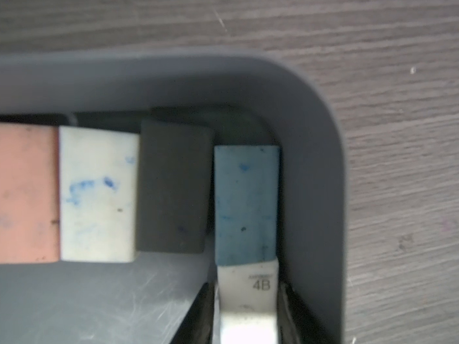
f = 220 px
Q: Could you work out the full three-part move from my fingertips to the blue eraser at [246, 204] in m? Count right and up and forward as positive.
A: [-0.003, +0.036, +0.010]
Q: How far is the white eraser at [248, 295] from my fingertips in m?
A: 0.008
